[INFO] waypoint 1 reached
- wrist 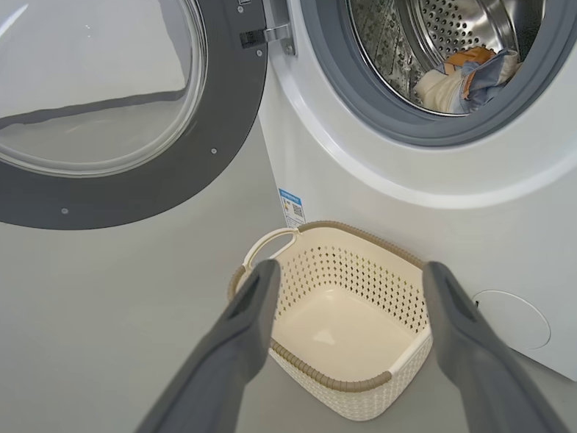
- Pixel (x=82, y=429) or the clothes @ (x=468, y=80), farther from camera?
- Pixel (x=82, y=429).
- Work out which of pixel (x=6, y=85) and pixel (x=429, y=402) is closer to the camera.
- Pixel (x=6, y=85).
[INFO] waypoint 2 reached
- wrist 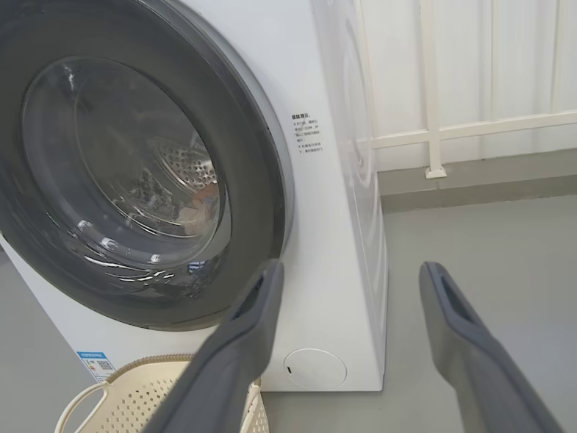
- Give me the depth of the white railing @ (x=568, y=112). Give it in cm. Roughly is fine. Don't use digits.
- Ninety-five centimetres.
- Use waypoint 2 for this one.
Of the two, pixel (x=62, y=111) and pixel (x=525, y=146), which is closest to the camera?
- Pixel (x=62, y=111).
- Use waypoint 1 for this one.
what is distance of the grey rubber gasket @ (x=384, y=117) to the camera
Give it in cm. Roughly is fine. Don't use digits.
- Forty-five centimetres.
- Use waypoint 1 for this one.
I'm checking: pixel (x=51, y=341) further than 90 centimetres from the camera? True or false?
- False.
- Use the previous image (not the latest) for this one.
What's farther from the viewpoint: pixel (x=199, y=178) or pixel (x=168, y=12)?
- Pixel (x=199, y=178).
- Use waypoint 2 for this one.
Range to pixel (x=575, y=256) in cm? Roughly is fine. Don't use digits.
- Seventy-five centimetres.
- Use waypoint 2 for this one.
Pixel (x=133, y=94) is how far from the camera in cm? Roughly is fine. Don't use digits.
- Forty-eight centimetres.
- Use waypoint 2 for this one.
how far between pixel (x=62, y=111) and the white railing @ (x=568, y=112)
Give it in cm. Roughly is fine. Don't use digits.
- One hundred twenty-one centimetres.
